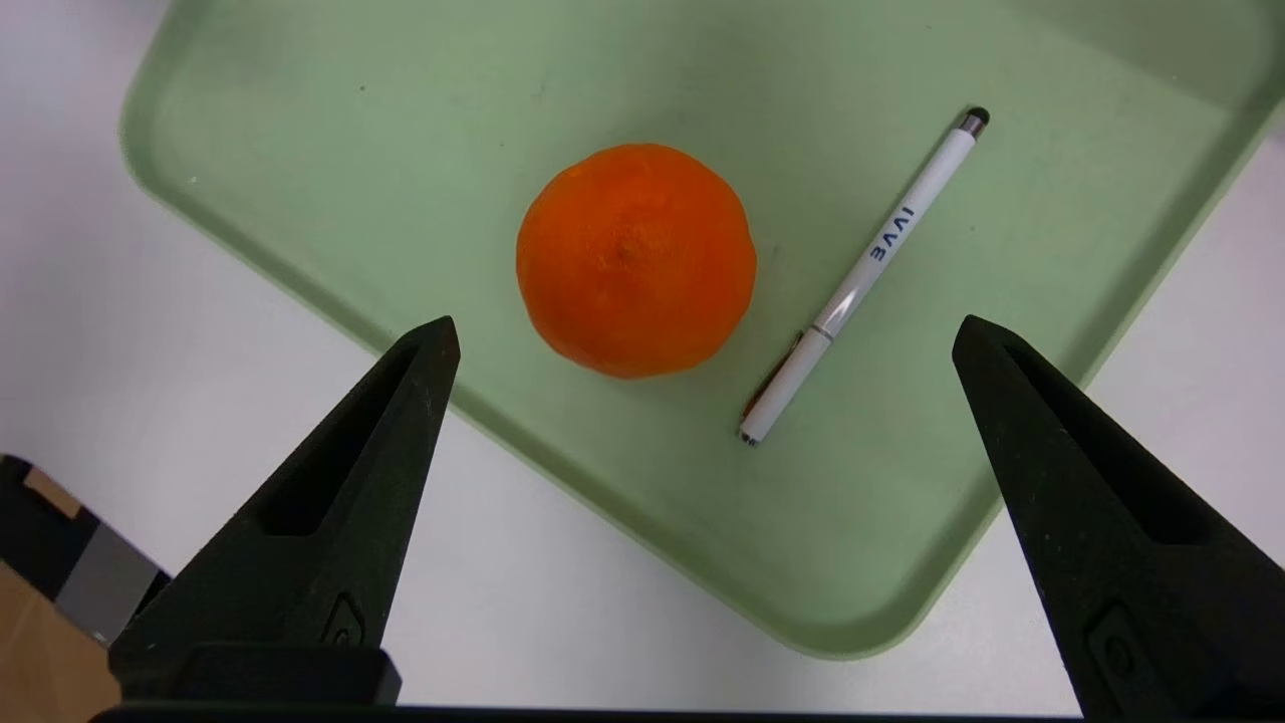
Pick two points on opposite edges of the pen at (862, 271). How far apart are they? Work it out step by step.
True span ≈ 13.8 cm
Opposite edges: (742, 439), (980, 108)
Span in pixels = √((980 − 742)² + (439 − 108)²) = 408 px
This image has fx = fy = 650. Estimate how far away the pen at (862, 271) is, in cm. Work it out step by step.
Distance = focal length × true span ÷ span in pixels = 650 × 13.8 ÷ 408 = 22.0 cm
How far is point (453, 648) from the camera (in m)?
0.26
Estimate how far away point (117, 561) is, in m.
0.41
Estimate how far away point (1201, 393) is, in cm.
21.3
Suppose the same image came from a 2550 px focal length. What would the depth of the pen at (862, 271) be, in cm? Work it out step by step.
Distance = focal length × true span ÷ span in pixels = 2550 × 13.8 ÷ 408 = 86.2 cm
